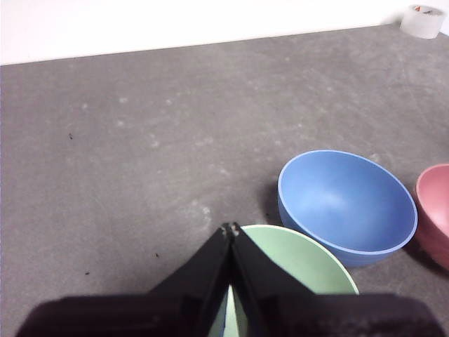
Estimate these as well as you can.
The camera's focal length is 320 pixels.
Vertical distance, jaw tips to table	22.4 cm.
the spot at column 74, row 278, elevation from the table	0.0 cm.
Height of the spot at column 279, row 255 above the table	4.8 cm.
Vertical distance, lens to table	33.5 cm.
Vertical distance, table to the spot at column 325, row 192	1.9 cm.
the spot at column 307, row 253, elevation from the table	6.5 cm.
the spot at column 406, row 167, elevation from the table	0.0 cm.
